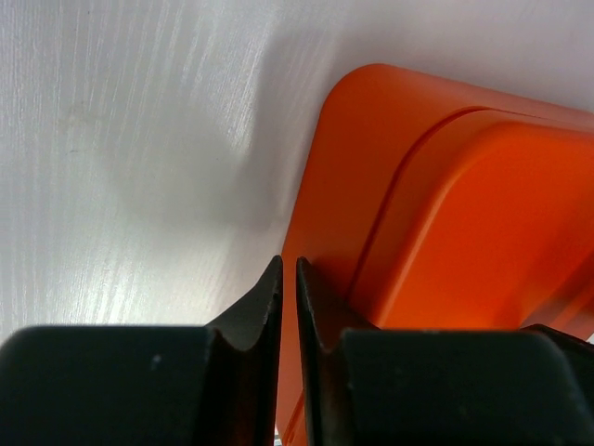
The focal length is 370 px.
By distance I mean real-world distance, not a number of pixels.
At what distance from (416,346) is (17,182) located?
130 millimetres

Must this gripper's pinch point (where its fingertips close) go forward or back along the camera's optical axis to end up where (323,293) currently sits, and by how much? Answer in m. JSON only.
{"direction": "back", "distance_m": 0.043}

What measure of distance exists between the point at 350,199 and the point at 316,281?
0.029m

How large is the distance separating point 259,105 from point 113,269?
0.085 meters

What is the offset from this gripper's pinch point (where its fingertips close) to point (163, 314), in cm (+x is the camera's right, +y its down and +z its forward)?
(-5.8, 2.3, 1.6)

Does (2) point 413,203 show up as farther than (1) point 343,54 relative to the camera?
No

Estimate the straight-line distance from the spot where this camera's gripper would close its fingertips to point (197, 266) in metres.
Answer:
0.041

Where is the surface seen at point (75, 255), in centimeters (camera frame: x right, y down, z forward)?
(-8.2, 1.1, 13.4)

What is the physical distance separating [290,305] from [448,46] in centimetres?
12.3

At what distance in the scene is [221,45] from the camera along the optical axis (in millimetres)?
113

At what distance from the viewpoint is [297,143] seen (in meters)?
0.141

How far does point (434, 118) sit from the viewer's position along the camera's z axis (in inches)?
3.89

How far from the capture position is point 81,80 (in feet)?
0.343

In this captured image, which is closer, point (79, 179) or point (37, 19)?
point (37, 19)

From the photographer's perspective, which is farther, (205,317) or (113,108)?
(205,317)

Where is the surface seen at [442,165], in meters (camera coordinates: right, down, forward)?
(0.037, -0.015, 0.093)

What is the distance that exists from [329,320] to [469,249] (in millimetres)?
60

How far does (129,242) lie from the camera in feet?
0.456

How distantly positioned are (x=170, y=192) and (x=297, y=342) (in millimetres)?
77

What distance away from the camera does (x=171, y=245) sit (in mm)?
147

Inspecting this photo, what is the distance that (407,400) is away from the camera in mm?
31

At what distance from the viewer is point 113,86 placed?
10.8 cm

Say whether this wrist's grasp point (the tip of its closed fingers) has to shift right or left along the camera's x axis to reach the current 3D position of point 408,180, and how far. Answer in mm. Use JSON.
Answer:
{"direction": "right", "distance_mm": 34}

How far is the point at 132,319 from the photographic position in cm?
16.1

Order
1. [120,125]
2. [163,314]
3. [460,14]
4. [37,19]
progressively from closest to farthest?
[37,19], [120,125], [460,14], [163,314]

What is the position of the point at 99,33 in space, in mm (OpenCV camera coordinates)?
(-55, -53, 100)

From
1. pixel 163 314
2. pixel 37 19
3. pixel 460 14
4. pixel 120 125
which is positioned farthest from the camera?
pixel 163 314
